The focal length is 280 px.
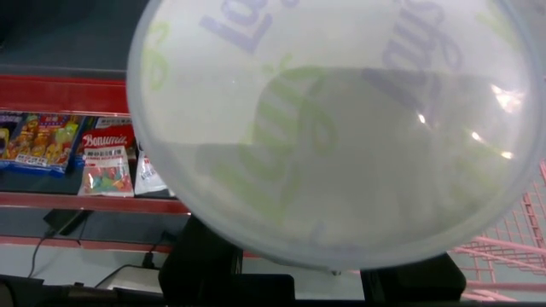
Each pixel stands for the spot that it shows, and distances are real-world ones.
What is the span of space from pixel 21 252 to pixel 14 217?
0.461ft

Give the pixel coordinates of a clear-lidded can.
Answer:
[340,128]

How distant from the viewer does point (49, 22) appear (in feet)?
0.999

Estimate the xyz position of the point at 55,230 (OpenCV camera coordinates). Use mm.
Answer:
(-770, 272, 990)

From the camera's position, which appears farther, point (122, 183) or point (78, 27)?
point (122, 183)

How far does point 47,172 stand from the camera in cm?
65.9

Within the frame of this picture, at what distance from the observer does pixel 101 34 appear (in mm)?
295

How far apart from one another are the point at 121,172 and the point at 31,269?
73.8cm

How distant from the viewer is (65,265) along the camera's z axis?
3.363ft

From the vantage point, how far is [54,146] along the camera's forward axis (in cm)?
67.1

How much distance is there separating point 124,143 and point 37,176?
0.232 meters

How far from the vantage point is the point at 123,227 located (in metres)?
1.020

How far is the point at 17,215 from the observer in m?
1.010

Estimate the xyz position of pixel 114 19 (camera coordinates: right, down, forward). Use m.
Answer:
(-0.175, -0.152, 0.309)

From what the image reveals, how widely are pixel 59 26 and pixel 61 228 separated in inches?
37.88

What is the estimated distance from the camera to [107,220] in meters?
1.029

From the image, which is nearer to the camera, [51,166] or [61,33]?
[61,33]

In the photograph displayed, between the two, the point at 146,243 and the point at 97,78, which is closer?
the point at 97,78
